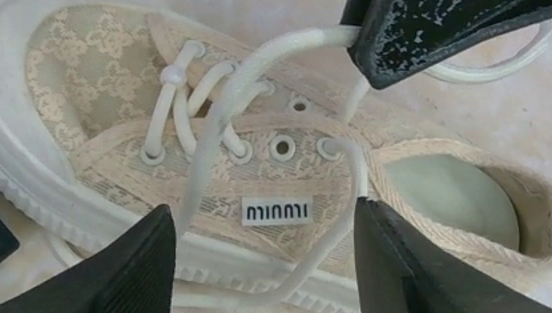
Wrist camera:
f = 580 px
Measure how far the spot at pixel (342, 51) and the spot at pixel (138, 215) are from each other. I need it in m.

approximately 0.150 m

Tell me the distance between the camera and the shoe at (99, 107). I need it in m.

approximately 0.219 m

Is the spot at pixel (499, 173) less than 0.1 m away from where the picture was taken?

no

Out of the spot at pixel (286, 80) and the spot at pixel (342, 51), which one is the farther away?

the spot at pixel (342, 51)

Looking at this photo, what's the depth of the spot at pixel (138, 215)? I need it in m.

approximately 0.202 m

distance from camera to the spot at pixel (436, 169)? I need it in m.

approximately 0.210 m

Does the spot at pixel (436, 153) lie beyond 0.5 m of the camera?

no

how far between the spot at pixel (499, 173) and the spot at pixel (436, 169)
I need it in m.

approximately 0.026 m

